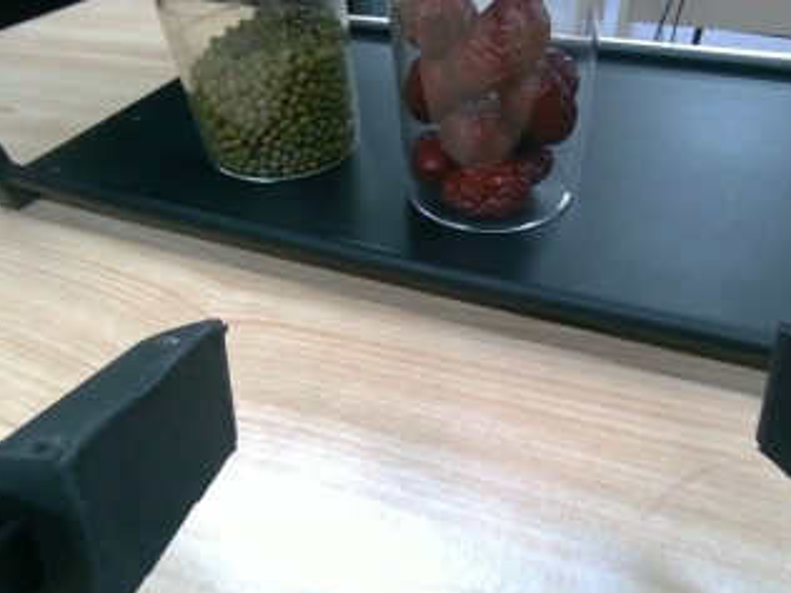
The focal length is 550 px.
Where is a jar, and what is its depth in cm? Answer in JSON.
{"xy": [256, 48], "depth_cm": 17.8}
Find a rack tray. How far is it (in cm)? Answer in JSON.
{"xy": [777, 206], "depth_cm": 19.1}
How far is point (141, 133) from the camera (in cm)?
24.1
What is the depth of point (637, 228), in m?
0.185
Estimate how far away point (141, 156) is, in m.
0.227
